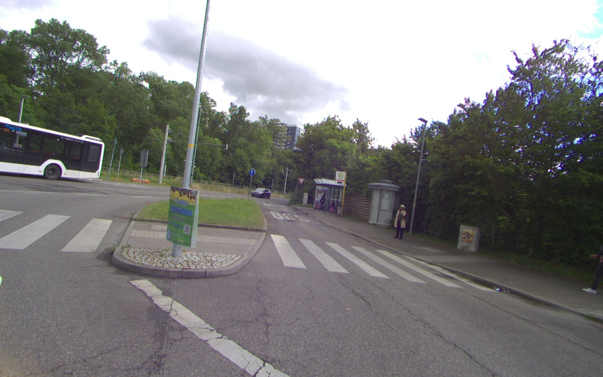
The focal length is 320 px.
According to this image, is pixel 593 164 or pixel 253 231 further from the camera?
pixel 593 164

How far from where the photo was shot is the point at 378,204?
1952 cm

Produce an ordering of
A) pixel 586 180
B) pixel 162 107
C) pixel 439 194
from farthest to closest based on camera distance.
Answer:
pixel 162 107 → pixel 439 194 → pixel 586 180

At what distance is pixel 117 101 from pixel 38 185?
51.8m

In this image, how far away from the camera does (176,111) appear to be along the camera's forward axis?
2803 inches

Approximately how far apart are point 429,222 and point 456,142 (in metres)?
6.99

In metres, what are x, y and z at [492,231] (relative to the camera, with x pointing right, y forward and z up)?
(9.43, 15.70, -2.05)

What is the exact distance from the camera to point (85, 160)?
21.4m

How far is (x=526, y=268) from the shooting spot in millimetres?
11959

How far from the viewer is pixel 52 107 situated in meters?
58.3

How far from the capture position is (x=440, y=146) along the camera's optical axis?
16802mm

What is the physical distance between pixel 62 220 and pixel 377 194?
15.9 meters

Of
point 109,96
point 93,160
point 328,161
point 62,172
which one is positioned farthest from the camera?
point 109,96

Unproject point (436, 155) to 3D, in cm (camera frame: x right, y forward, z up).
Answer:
(661, 1565, 152)

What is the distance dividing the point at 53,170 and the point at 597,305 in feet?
85.2

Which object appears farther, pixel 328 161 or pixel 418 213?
pixel 328 161

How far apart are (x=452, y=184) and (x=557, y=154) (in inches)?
180

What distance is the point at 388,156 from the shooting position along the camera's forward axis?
836 inches

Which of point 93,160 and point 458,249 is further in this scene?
point 93,160

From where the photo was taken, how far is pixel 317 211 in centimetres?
2771

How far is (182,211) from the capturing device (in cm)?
570

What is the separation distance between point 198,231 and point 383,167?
17.0m

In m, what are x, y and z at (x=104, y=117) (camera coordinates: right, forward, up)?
(-31.51, 51.33, 10.94)
